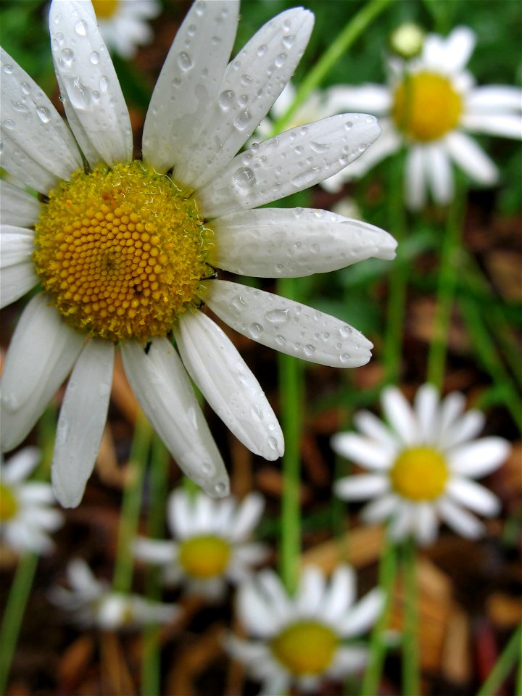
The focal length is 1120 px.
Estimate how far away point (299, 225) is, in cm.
13.1
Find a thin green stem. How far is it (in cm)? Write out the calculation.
Pixel: (131, 504)
Endpoints: (119, 591), (143, 415)
Span in the image = √((143 − 119)² + (591 − 415)²) = 178 px
Physical span ≈ 3.3 cm
Distance = focal length × physical span ÷ span in the image = 1120 × 3.3 ÷ 178 = 20.8 cm
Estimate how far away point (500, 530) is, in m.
0.224
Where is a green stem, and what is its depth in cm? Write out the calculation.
Pixel: (291, 454)
Endpoints: (288, 278), (291, 594)
Span in the image = √((291 − 288)² + (594 − 278)²) = 316 px
Physical span ≈ 5.2 cm
Distance = focal length × physical span ÷ span in the image = 1120 × 5.2 ÷ 316 = 18.4 cm
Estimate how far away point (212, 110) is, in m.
0.132
